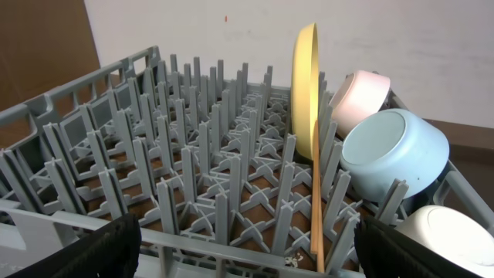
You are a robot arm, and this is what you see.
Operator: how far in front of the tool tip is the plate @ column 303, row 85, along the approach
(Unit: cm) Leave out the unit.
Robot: 20
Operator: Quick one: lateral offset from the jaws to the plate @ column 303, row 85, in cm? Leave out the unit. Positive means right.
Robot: 6
